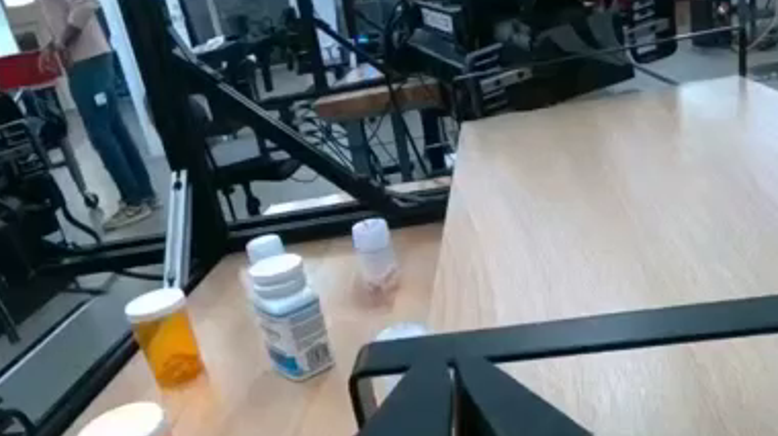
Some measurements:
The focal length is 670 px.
<question>Hauling the white bottle at (289, 314) over to the white cap at (162, 301), which side of the white bottle at (289, 314) is the leading side, left or right?</question>
<answer>left</answer>
<question>Suppose the white bottle at (289, 314) and the white cap at (162, 301) swapped positions. From the camera's view, which side of the white bottle at (289, 314) would the white cap at (162, 301) sit on, right or left?</question>
<answer>right</answer>
